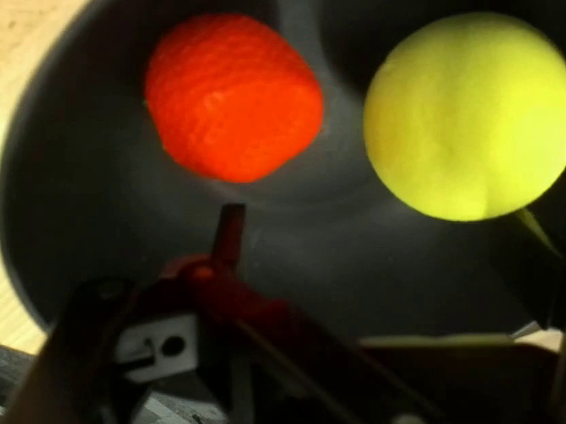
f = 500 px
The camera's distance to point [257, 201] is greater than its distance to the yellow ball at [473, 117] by 7.4 centimetres.
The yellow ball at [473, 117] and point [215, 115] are 6.2 centimetres apart.
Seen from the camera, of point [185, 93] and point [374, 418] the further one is point [185, 93].
